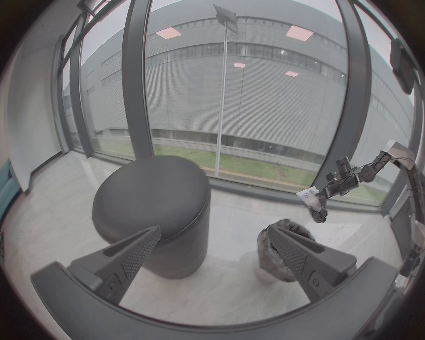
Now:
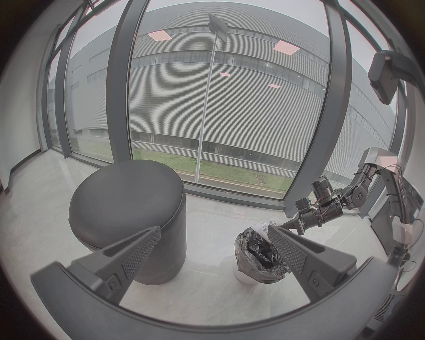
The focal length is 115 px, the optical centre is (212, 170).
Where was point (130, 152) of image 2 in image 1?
[151, 149]
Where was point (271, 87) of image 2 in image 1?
[287, 75]
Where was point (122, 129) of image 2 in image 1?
[142, 127]
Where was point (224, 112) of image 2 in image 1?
[242, 104]
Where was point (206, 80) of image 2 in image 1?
[220, 72]
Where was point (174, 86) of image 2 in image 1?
[189, 82]
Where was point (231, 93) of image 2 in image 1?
[247, 84]
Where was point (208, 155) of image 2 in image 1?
[227, 148]
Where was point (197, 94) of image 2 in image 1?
[212, 88]
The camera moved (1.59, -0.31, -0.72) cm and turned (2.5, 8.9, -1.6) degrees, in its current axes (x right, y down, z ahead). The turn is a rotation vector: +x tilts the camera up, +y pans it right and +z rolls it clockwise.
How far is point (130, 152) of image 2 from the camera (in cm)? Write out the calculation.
In image 1: (151, 149)
Lens distortion: too large to triangulate
Depth ≈ 83.9 cm
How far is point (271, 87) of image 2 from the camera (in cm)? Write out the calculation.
In image 1: (287, 75)
Lens distortion: too large to triangulate
Depth ≈ 54.5 cm
